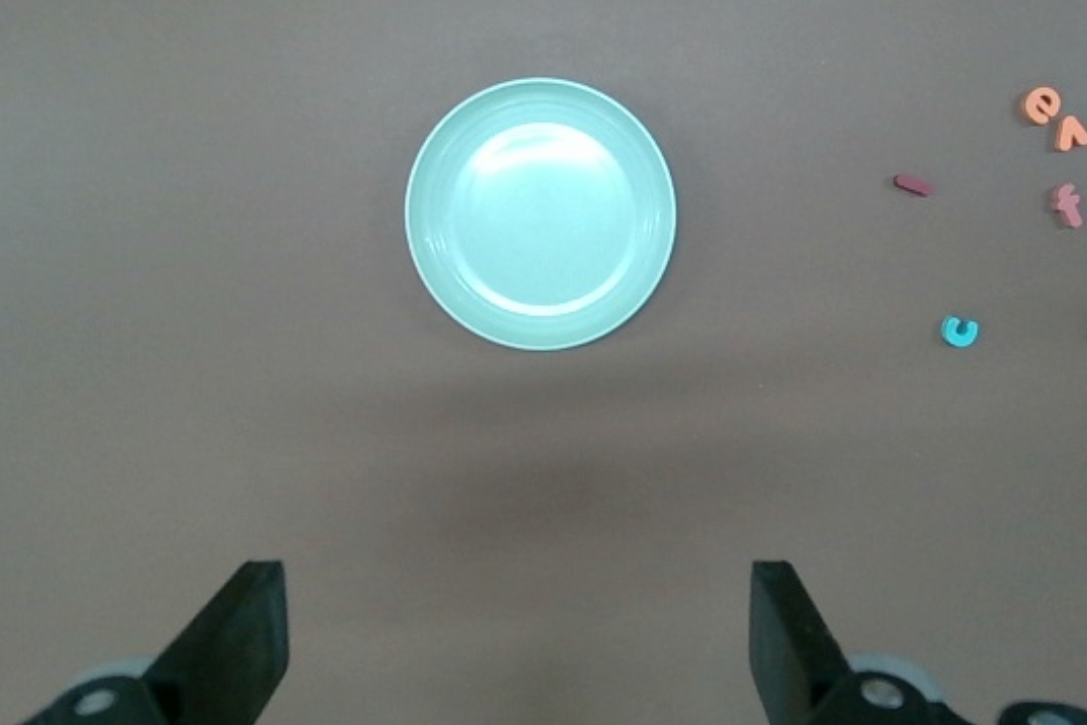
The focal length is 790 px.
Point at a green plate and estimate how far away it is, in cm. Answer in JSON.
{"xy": [538, 194], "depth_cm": 59.2}
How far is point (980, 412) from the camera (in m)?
0.61
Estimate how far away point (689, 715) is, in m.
0.64
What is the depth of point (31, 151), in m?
0.60
